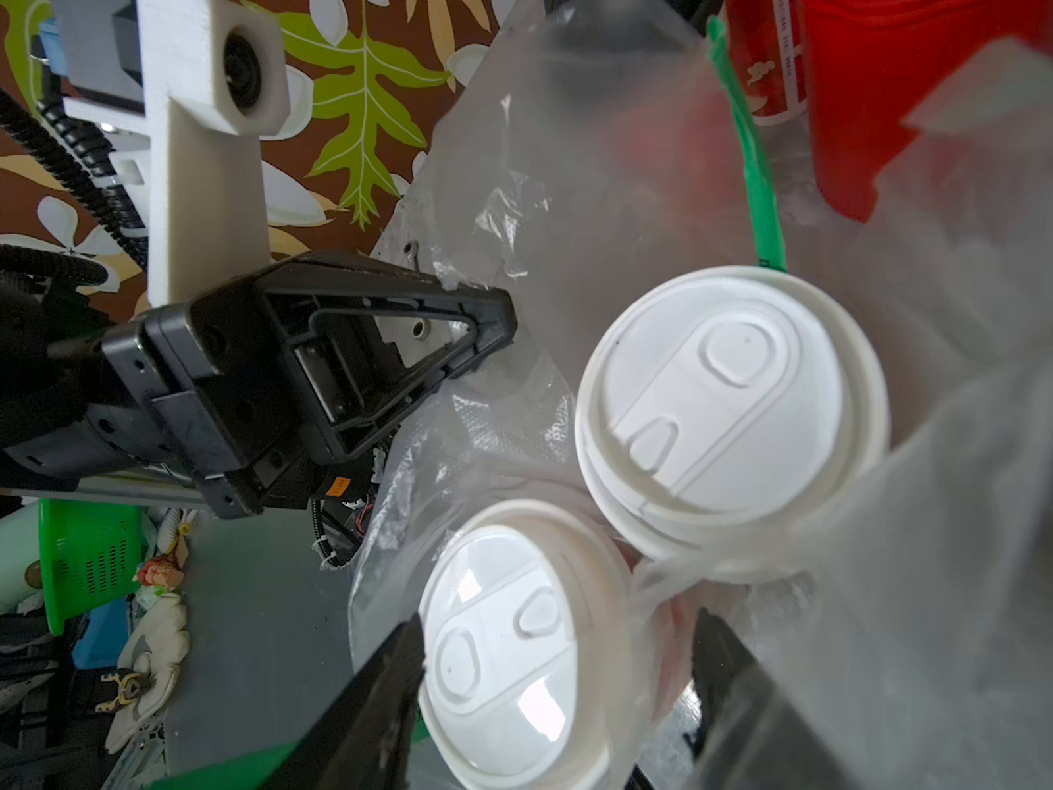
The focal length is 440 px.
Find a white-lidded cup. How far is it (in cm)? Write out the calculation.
Location: (735, 413)
Edge pixels: (631, 543), (822, 292)
Apparent size = sqrt((822 - 631)^2 + (543 - 292)^2) = 315 px
Actual size ≈ 8.5 cm
Depth = focal length * actual size / apparent size = 440 * 8.5 / 315 = 11.9 cm
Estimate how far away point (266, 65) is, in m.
0.140
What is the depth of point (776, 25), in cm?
26.6
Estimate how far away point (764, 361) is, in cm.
11.9
